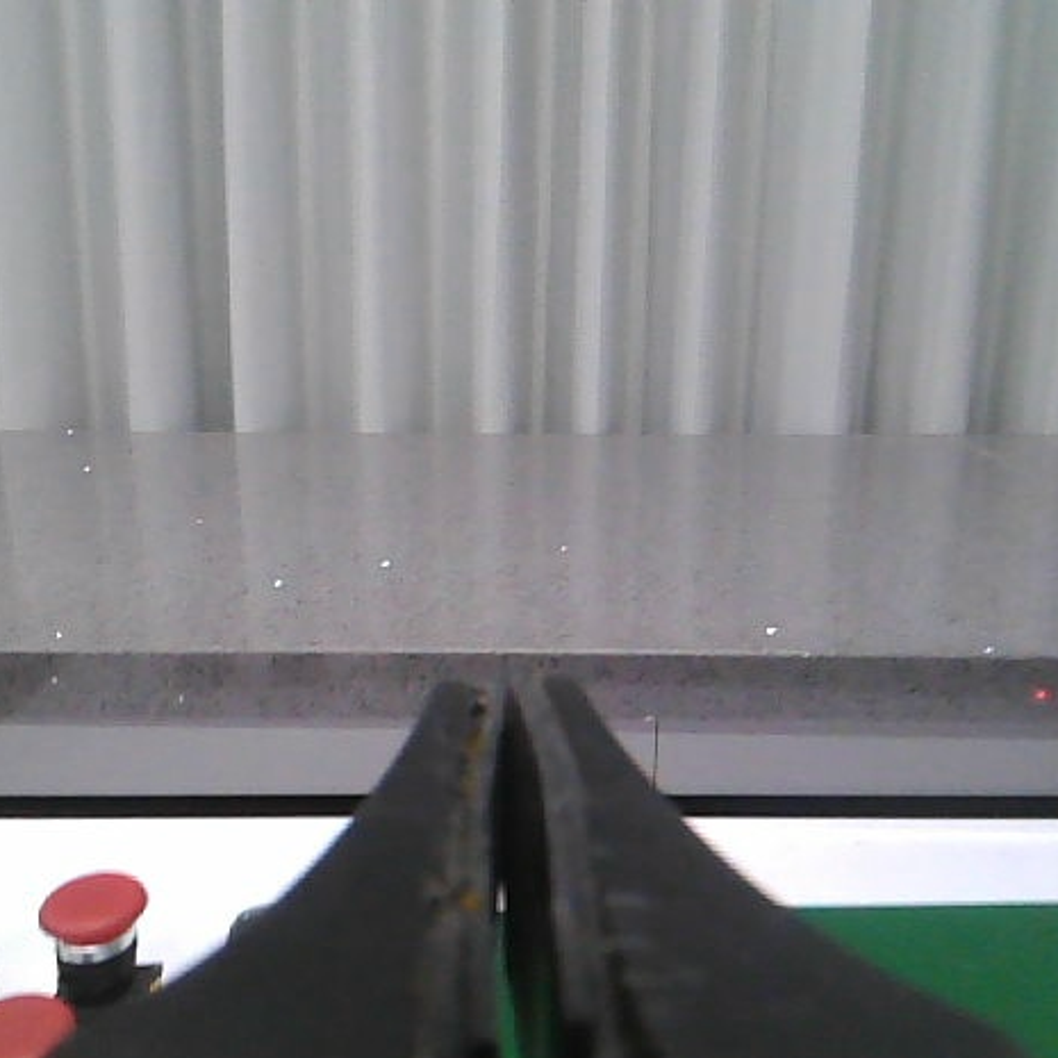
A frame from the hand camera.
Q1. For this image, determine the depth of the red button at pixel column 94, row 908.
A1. 16.1 in

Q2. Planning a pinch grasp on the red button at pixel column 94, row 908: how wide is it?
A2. 1.4 in

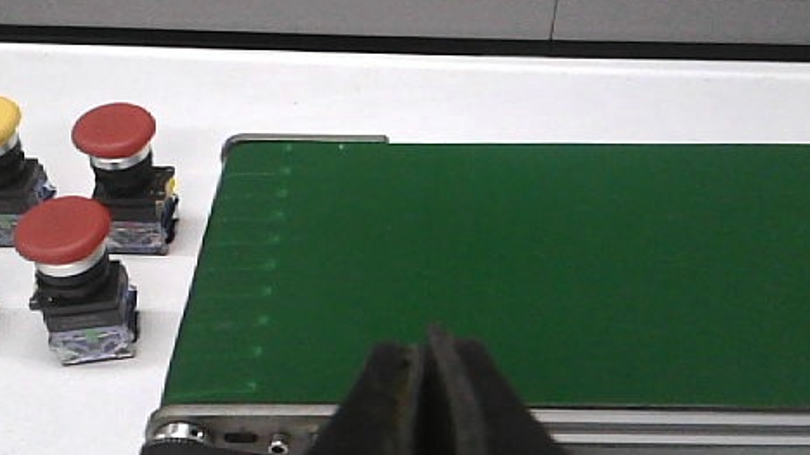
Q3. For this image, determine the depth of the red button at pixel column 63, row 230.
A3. 13.8 in

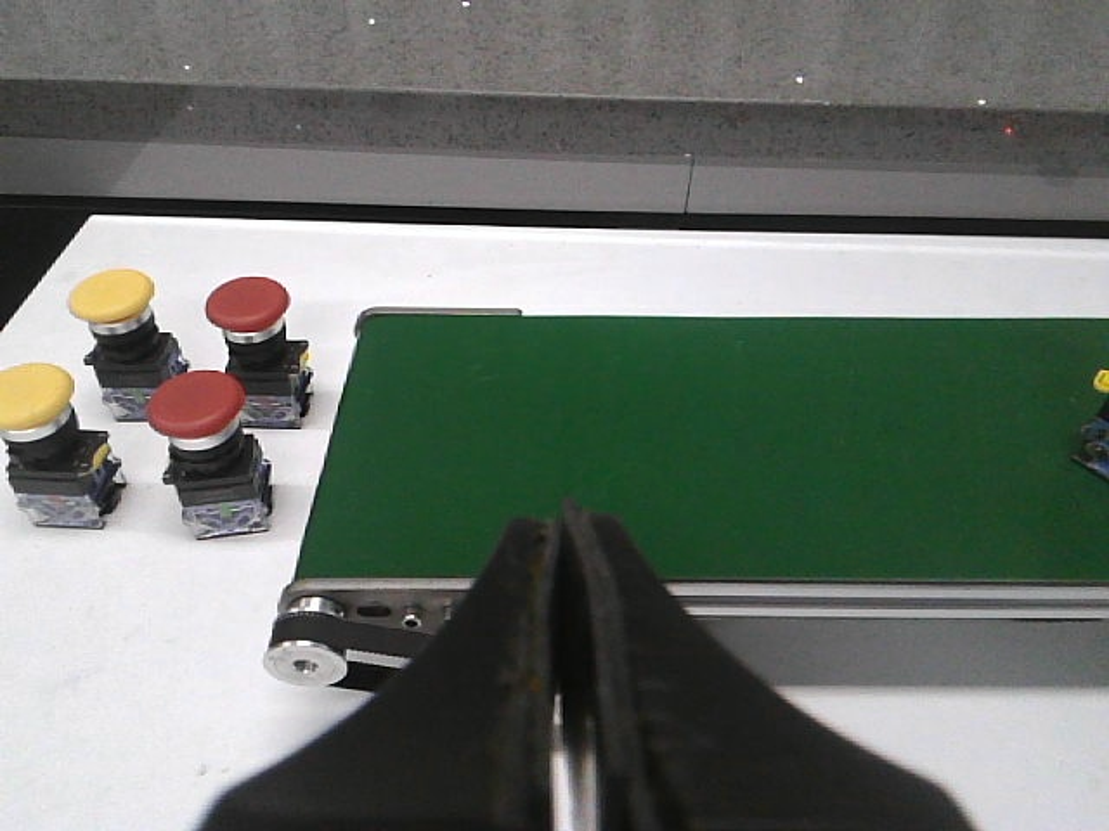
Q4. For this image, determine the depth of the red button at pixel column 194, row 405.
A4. 13.8 in

